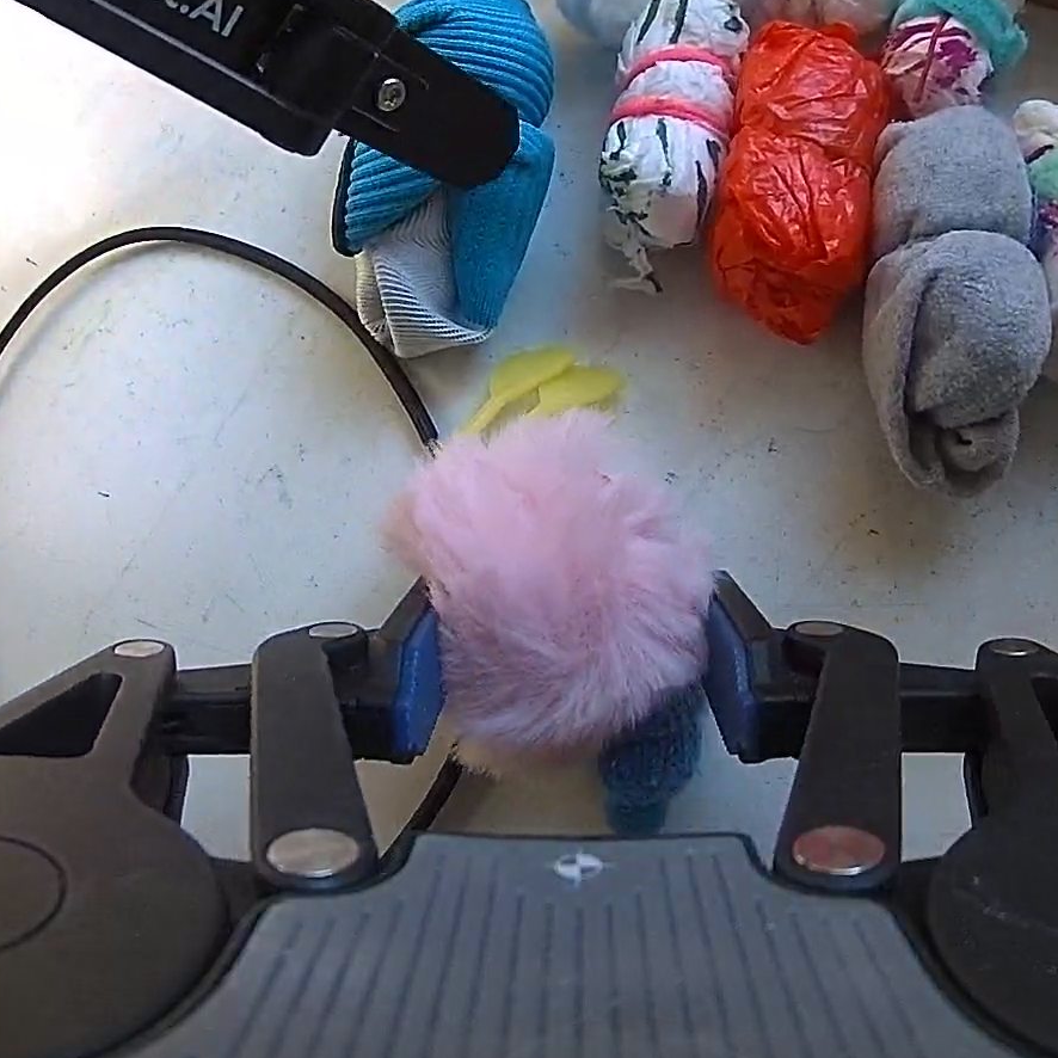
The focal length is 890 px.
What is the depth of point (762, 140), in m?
0.158
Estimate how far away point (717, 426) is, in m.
0.175
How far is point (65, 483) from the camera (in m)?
0.203
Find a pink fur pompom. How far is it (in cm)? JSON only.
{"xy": [565, 573], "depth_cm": 12.3}
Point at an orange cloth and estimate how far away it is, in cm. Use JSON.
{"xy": [810, 99], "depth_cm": 15.9}
